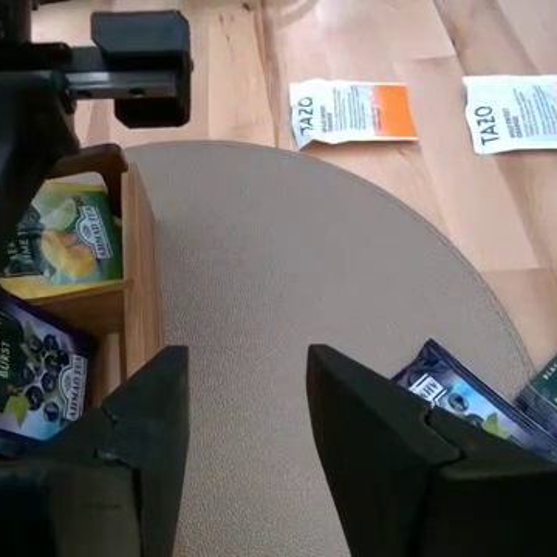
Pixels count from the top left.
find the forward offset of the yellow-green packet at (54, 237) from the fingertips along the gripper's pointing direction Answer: 0.15 metres from the fingertips.
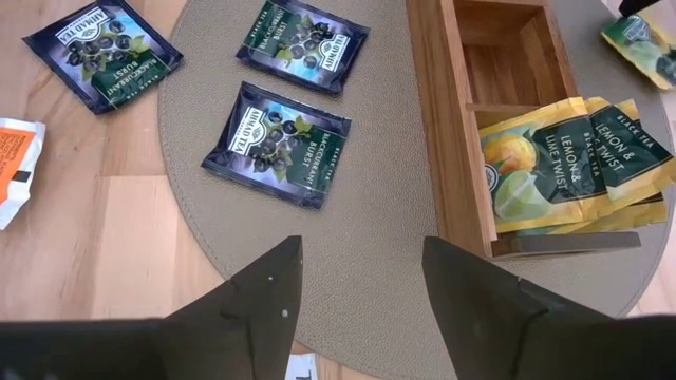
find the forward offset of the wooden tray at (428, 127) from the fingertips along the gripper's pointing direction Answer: 0.14 metres from the fingertips.
